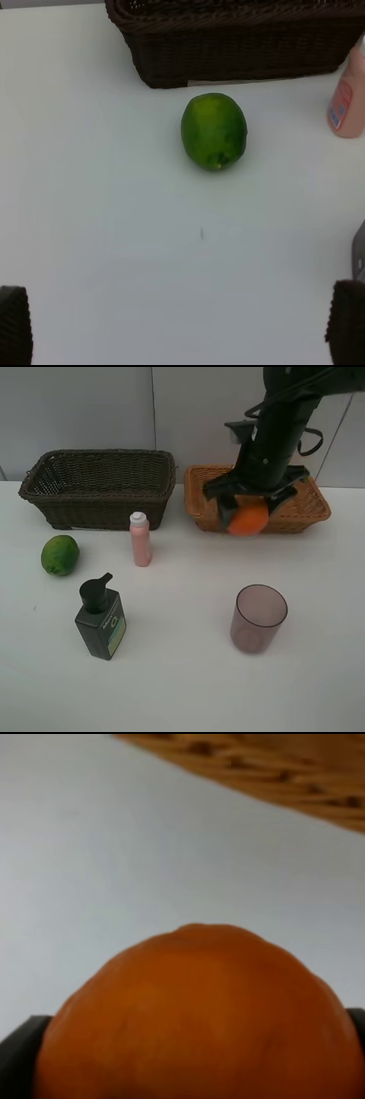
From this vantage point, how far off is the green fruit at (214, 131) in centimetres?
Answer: That's 41.9cm.
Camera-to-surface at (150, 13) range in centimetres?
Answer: Maybe 51.9cm.
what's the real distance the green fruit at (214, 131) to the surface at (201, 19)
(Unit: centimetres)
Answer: Around 10.5cm.
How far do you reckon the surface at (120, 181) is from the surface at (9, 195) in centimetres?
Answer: Around 10.6cm, point to point.
